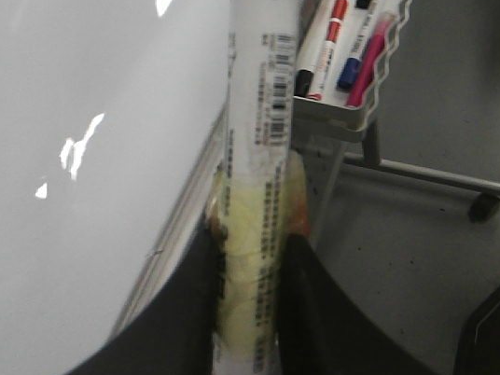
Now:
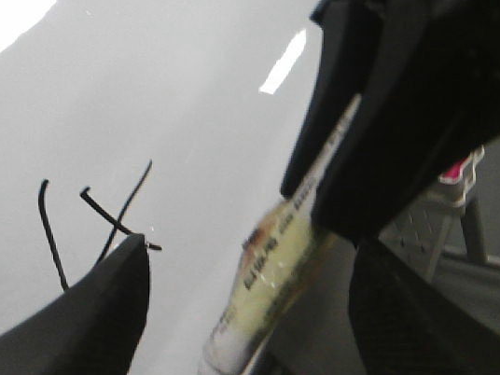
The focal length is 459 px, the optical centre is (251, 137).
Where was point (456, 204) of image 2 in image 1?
[357, 130]
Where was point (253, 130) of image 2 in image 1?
[121, 74]
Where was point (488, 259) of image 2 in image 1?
[381, 163]
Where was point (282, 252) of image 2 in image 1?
moved
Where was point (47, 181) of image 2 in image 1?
out of view
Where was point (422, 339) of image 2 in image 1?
on the gripper
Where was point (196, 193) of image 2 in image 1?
[45, 166]
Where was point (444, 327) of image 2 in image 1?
on the gripper
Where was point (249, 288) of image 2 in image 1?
moved
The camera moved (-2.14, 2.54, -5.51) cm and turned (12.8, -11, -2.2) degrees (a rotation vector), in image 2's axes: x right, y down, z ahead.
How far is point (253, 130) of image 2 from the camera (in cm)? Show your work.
Same point in image 1: (121, 74)
Lens distortion: small
Without the rotation = (121, 74) rotated by (-12.8, 11, 2.2) degrees = (214, 175)
Shift in y = 175 − 130 = 45 px
Pixels from centre = 175 − 137 = 38 px
Depth = (focal length × move down − pixels from centre × move ahead) ÷ shift = (459 × 2.54 − 38 × (-5.51)) ÷ 45 = (1165.86 − (-209.38)) ÷ 45 = 1375.24 ÷ 45 = 30.6 cm
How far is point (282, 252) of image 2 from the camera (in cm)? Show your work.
Same point in image 1: it moved, so can't triangulate
Depth by eye ≈ 15.3 cm
